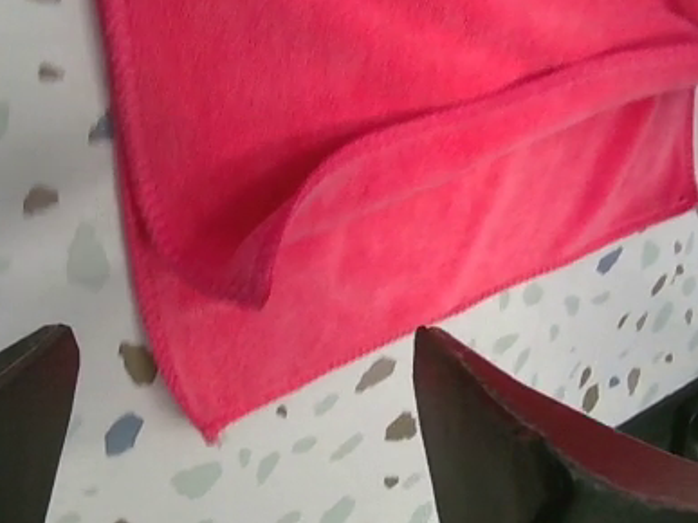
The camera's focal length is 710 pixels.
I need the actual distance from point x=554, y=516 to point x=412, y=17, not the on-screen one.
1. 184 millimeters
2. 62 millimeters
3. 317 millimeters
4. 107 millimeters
1.

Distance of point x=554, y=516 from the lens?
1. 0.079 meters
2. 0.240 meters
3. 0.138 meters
1.

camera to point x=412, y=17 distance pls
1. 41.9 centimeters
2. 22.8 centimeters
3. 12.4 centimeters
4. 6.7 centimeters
2.

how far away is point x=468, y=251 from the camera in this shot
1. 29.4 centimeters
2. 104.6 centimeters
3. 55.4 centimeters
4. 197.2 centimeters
1.

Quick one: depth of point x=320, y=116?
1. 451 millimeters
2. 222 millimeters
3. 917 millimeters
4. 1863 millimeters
2.

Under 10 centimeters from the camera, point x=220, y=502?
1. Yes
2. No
2.

